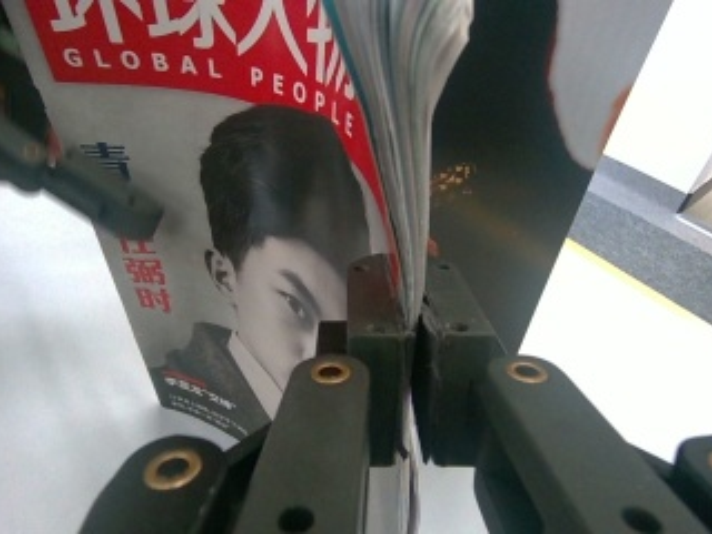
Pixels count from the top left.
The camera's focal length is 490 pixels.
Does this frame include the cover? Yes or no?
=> Yes
